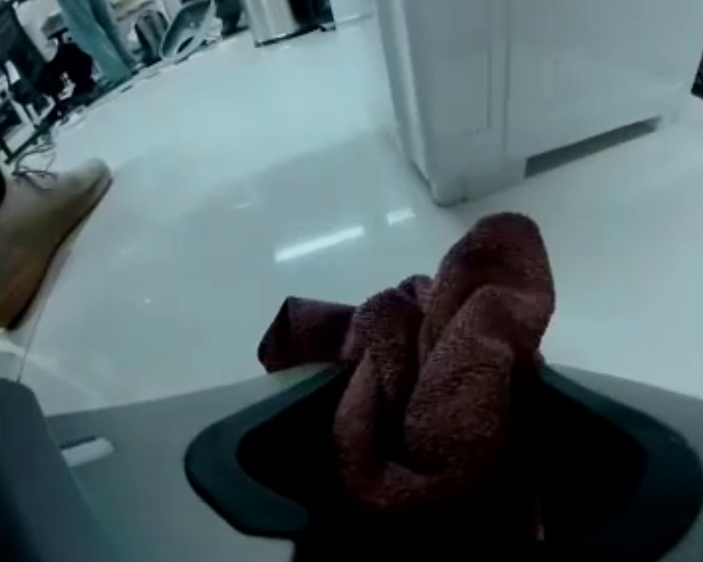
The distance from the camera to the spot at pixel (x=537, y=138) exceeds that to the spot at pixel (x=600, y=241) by 2.6 cm.
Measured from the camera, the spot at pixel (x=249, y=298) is 22.4 cm away.
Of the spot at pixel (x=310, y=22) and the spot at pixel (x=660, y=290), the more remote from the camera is the spot at pixel (x=310, y=22).
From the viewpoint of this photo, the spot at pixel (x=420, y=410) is 8.7 cm away.
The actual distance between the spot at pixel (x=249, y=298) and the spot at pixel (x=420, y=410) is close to 16.8 cm.
